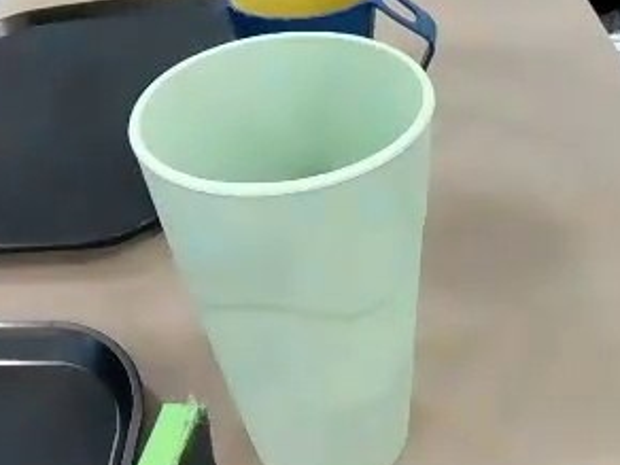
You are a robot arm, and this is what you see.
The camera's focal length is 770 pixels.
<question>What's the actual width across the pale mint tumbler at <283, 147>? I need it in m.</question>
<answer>0.074 m</answer>
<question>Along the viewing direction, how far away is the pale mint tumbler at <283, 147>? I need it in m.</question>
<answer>0.264 m</answer>
